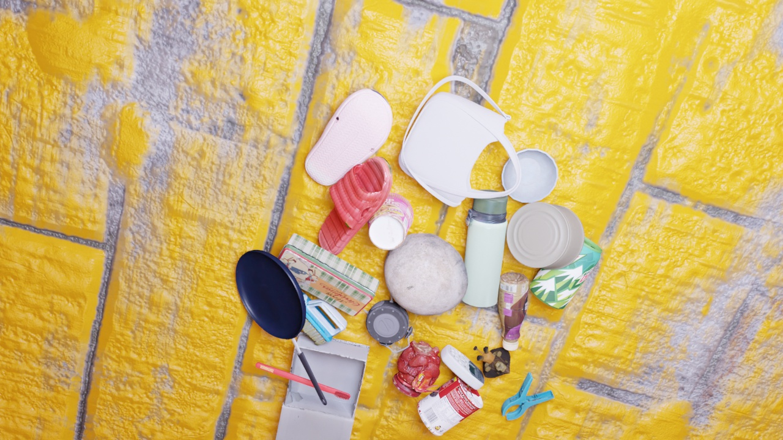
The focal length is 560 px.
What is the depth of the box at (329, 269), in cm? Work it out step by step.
Edge pixels: (280, 251), (370, 301)
True span across the line of sight ≈ 20.8 cm
Span in pixels = √((370 − 280)² + (301 − 251)²) = 103 px
Depth = focal length × true span ÷ span in pixels = 560 × 20.8 ÷ 103 = 113.1 cm
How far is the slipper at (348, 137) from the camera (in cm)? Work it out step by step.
Edge pixels: (381, 94), (319, 184)
True span across the line of sight ≈ 20.8 cm
Span in pixels = √((381 − 319)² + (184 − 94)²) = 109 px
Depth = focal length × true span ÷ span in pixels = 560 × 20.8 ÷ 109 = 106.9 cm
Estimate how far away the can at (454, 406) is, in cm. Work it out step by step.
Edge pixels: (425, 426), (477, 390)
True span across the line of sight ≈ 13.8 cm
Span in pixels = √((477 − 425)² + (426 − 390)²) = 63 px
Depth = focal length × true span ÷ span in pixels = 560 × 13.8 ÷ 63 = 122.7 cm
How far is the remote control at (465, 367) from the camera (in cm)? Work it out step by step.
Edge pixels: (442, 348), (482, 385)
True span across the line of sight ≈ 11.8 cm
Span in pixels = √((482 − 442)² + (385 − 348)²) = 54 px
Depth = focal length × true span ÷ span in pixels = 560 × 11.8 ÷ 54 = 122.4 cm
